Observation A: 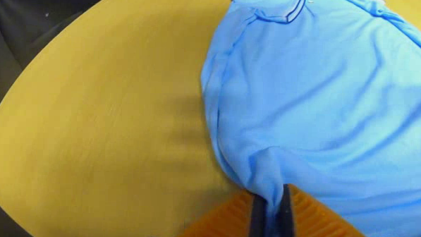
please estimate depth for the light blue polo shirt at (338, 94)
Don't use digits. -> one hundred eighty-two millimetres
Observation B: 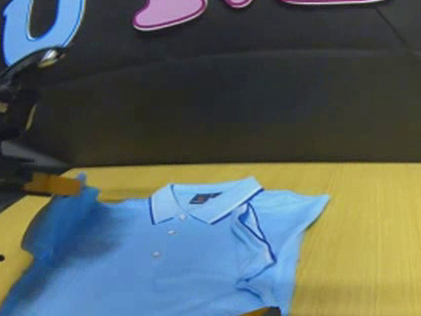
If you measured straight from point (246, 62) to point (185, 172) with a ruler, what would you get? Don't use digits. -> two hundred seventy-five millimetres
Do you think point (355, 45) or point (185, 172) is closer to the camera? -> point (355, 45)
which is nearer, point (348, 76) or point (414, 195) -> point (414, 195)
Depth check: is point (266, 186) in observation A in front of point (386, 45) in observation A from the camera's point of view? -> yes
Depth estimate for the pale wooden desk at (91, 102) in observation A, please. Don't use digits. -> two hundred thirty-nine millimetres
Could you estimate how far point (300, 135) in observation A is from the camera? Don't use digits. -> one hundred sixty-six millimetres
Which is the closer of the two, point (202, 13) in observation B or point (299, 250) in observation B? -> point (299, 250) in observation B
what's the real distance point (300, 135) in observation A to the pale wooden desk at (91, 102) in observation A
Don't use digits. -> two hundred twenty-five millimetres
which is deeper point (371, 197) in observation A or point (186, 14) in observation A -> point (186, 14) in observation A
